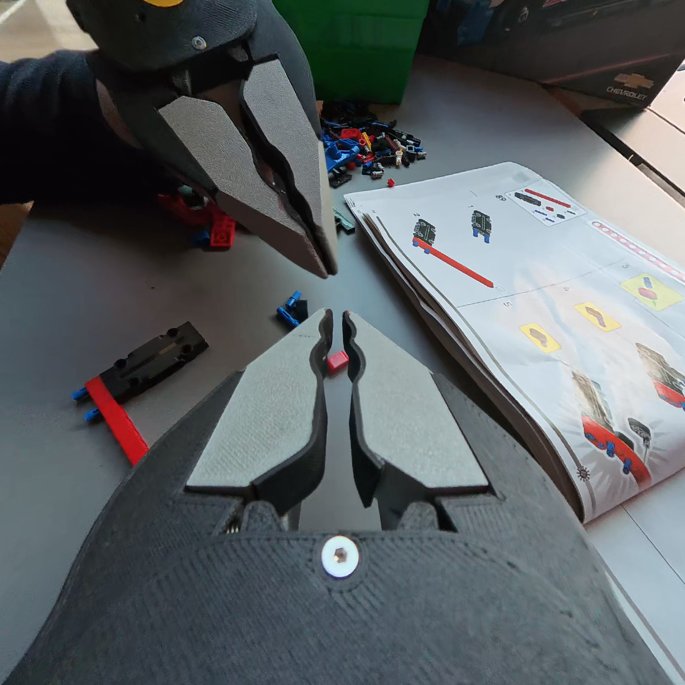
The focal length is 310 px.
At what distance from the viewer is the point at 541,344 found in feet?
0.589

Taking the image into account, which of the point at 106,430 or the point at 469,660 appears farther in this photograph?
the point at 106,430

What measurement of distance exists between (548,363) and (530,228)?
0.144m

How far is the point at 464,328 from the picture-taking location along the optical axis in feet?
0.582

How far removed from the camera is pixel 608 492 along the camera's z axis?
14.0 centimetres

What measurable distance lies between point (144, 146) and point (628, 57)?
56.6cm

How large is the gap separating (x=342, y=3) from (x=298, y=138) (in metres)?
0.271

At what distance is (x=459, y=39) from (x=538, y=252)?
0.412 meters

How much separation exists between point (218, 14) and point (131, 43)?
4.0cm

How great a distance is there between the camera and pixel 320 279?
23.0 cm

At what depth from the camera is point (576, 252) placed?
9.52 inches

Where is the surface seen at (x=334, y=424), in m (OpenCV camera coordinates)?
(-0.005, 0.046, 0.173)

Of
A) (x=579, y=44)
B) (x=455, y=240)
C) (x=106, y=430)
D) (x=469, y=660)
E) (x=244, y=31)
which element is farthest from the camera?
(x=579, y=44)

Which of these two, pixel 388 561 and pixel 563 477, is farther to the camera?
pixel 563 477

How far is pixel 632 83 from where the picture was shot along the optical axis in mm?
399

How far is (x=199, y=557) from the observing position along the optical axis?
49 mm

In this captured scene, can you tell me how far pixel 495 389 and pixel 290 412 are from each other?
127mm

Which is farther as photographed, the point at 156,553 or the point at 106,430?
the point at 106,430

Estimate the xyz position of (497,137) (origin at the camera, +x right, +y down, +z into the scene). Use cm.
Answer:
(17.4, -23.0, 35.3)

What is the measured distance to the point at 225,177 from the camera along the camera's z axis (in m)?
0.141

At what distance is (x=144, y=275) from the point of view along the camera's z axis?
8.78 inches

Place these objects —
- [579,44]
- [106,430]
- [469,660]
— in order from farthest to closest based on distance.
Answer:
[579,44] > [106,430] > [469,660]

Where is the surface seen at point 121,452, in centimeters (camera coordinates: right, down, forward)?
(-11.5, 5.7, 15.9)
